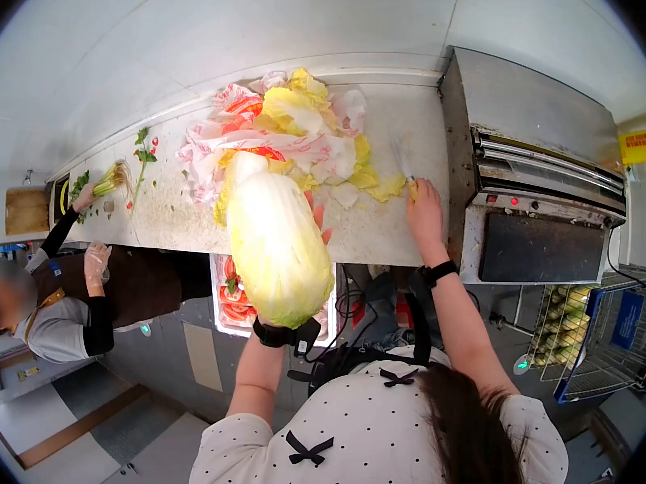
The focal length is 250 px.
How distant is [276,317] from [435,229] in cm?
31.4

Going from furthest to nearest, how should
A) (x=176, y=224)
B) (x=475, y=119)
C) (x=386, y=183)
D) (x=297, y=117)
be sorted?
1. (x=176, y=224)
2. (x=386, y=183)
3. (x=297, y=117)
4. (x=475, y=119)

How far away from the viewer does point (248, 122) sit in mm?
446

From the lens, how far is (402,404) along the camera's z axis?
20.7 cm

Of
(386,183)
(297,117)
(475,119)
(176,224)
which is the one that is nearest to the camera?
(475,119)

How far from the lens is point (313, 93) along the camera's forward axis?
1.539ft

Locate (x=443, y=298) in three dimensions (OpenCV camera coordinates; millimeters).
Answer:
(195, 89, 359)

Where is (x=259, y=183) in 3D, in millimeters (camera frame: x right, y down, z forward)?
(-67, -62, 253)

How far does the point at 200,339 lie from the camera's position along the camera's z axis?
5.494 feet

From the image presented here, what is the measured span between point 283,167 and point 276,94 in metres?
0.161

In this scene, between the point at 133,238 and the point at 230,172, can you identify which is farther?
the point at 133,238

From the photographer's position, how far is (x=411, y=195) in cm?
46.0

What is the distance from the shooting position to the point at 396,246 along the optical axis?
1.712ft

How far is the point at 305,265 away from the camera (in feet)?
0.774

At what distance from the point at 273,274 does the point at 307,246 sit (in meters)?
0.043

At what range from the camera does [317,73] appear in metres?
0.471

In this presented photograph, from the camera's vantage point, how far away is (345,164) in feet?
1.612

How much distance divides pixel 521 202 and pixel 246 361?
0.560m

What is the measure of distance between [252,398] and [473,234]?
466mm

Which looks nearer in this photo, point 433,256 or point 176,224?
point 433,256

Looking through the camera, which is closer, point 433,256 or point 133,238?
point 433,256

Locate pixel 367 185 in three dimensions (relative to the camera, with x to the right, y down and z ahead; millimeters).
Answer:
(94, -119, 512)

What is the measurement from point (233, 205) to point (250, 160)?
26.7 cm
